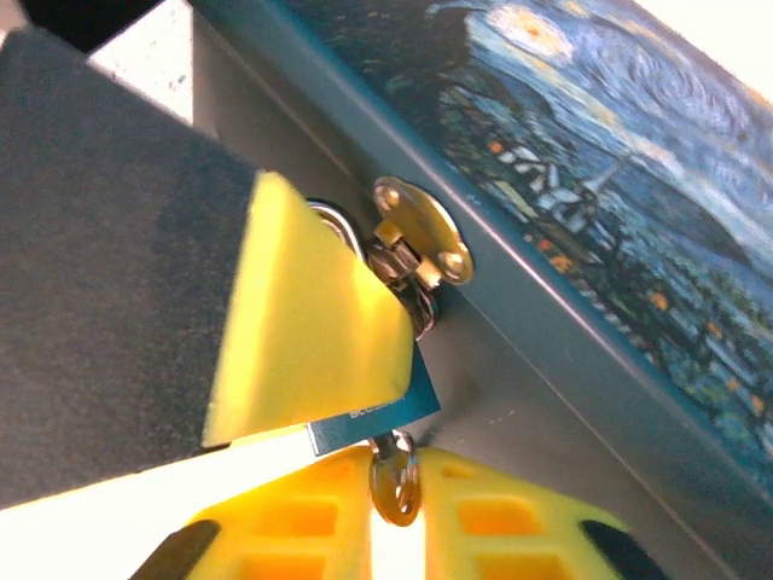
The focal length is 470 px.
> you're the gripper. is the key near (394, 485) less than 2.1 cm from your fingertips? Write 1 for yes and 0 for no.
1
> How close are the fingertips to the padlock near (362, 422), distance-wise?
roughly 1.8 cm
